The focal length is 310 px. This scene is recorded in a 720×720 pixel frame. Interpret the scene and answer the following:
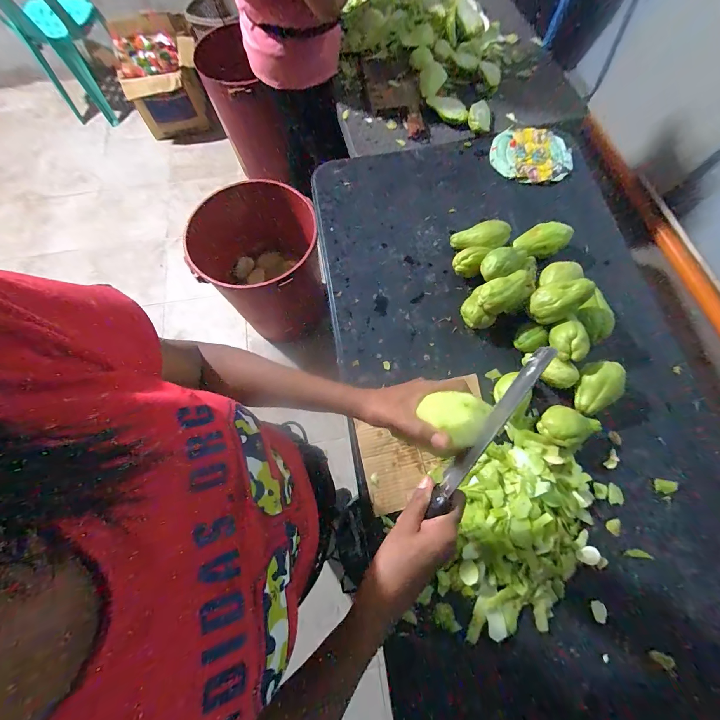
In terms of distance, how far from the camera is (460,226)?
0.817 metres

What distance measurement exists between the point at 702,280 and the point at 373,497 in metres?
1.558

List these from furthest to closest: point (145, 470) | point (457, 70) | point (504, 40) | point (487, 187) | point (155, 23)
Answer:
1. point (155, 23)
2. point (504, 40)
3. point (457, 70)
4. point (487, 187)
5. point (145, 470)

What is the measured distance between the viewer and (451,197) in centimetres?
85.3

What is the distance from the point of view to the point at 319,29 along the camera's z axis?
93.2 cm

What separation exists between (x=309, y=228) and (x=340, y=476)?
107.3 cm

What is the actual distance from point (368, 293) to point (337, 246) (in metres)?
0.153

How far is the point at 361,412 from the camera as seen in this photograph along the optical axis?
36.7 cm

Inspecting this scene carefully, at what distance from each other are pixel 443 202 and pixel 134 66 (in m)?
2.110

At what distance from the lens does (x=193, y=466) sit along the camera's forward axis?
21.9 cm

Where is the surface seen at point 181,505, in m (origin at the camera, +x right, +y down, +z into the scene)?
(-0.120, 0.098, 0.208)

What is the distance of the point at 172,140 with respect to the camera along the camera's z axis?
78.89 inches

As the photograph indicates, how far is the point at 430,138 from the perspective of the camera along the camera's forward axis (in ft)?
3.110

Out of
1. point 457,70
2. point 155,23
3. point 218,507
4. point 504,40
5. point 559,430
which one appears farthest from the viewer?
point 155,23

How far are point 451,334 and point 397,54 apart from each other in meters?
1.066

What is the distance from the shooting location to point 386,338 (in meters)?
0.715

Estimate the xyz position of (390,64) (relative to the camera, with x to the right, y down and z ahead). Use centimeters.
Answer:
(10.6, -101.8, 107.0)

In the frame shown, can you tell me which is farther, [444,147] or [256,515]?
[444,147]

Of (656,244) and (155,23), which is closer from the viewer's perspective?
(656,244)

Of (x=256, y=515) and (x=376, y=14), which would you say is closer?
(x=256, y=515)

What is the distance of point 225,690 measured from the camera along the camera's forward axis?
0.611 ft

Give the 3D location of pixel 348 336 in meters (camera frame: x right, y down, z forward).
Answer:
(-0.026, -0.056, 0.722)

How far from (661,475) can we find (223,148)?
2.546 m
